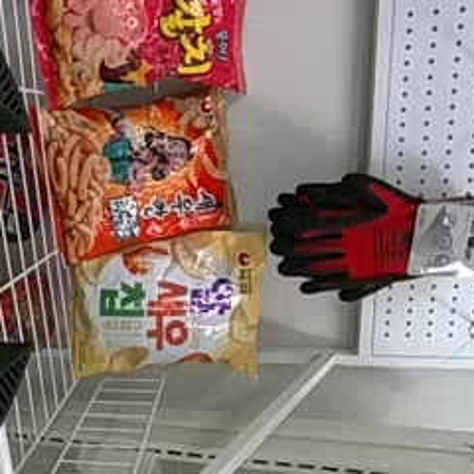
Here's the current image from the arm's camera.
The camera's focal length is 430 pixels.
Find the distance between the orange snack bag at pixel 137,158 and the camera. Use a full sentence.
The camera sees the orange snack bag at pixel 137,158 at a depth of 0.460 metres.
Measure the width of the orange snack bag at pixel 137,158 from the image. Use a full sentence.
The orange snack bag at pixel 137,158 is approximately 0.198 metres in width.
